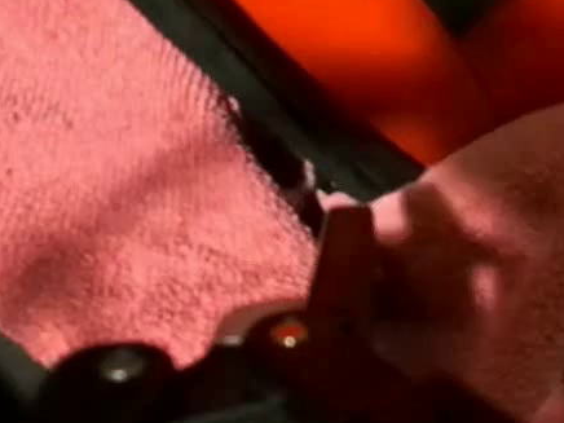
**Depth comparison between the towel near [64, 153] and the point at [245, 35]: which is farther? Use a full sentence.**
Comparing how far the towel near [64, 153] and the point at [245, 35] are from the camera, the farther is the towel near [64, 153].

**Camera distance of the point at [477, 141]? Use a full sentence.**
Relative to the camera, the point at [477, 141] sits at a depth of 0.183 m.

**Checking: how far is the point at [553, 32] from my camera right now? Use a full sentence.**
The point at [553, 32] appears at a camera distance of 0.197 m.

